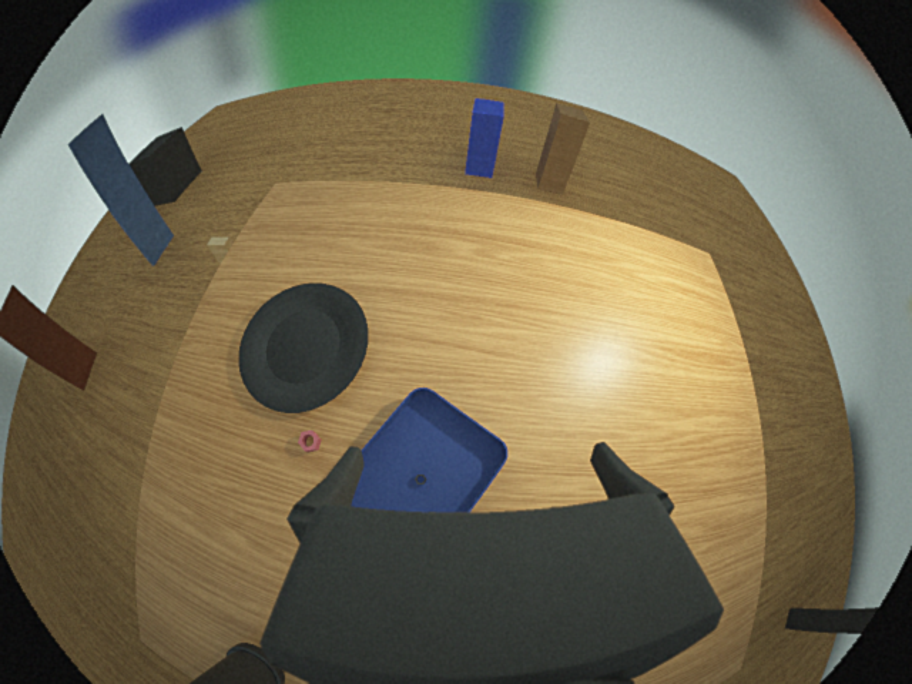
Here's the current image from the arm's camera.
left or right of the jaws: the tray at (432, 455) Left, that's it.
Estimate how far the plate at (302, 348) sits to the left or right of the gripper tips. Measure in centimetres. My estimate is 23.7 centimetres to the left.
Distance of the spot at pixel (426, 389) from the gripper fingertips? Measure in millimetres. Looks like 262 millimetres.
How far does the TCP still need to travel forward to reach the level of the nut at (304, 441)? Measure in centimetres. 19.1 centimetres or so.
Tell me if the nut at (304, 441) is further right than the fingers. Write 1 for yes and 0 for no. 0
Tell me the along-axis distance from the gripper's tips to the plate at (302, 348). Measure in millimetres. About 287 millimetres, forward only.
